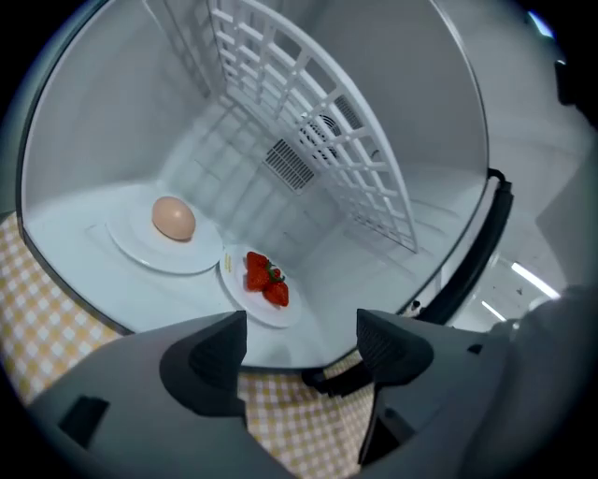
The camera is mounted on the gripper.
Tell me if the egg at x=174, y=217 is beyond 0.26 metres from the camera. Answer yes or no.
no

Distance of the surface at x=232, y=145 from camera < 0.1 metres? Answer yes or no.
no

how far apart the surface at x=345, y=323 and the egg at x=174, y=217
Answer in m. Leave out the unit.
0.265

What's the distance to the surface at x=217, y=169 from the camera position in m? Leave out the unit.
0.195

In this picture, how far from the camera is the surface at x=345, y=323 in m? Leave out the unit.
0.190

the depth at the surface at x=263, y=148 in m? Leave out the unit.
0.205

